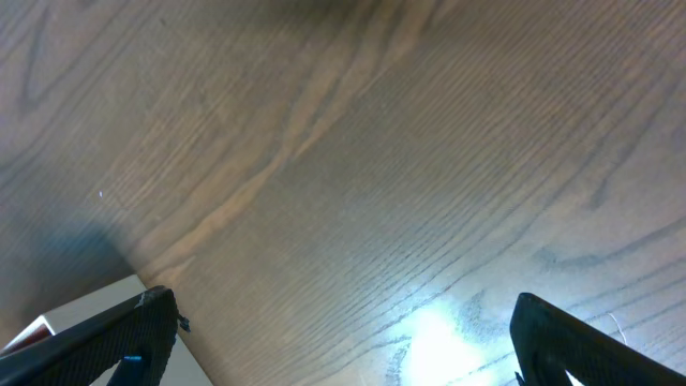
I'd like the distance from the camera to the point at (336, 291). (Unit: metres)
0.306 metres
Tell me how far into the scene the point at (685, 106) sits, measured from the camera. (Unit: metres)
0.229 metres
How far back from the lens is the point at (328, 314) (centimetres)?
31.0 centimetres
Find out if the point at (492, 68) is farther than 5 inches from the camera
yes
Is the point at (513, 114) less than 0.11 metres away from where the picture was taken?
no
